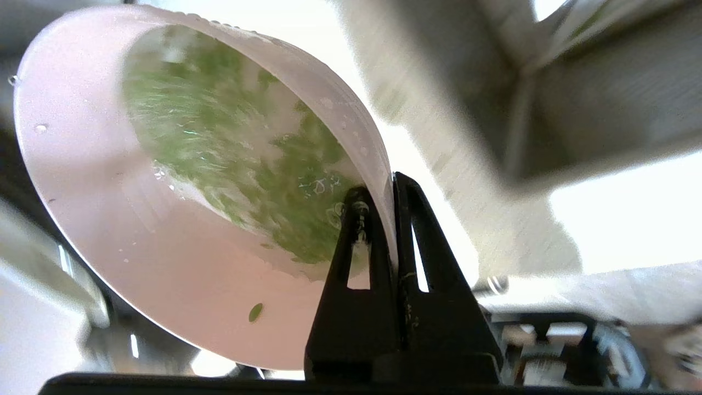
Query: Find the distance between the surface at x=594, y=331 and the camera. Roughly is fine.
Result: The range from the camera to the surface at x=594, y=331 is 0.35 m.
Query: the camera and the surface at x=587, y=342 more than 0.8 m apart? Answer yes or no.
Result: no
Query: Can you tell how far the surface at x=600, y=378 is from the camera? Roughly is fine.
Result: The camera is separated from the surface at x=600, y=378 by 0.35 m.
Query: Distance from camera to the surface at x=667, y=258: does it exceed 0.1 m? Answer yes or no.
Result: yes
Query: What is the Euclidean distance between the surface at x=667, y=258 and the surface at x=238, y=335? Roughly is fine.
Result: The surface at x=238, y=335 lies at a distance from the surface at x=667, y=258 of about 0.33 m.
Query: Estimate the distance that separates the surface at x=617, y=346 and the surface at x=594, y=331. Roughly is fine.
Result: The segment joining the surface at x=617, y=346 and the surface at x=594, y=331 has a length of 0.02 m.
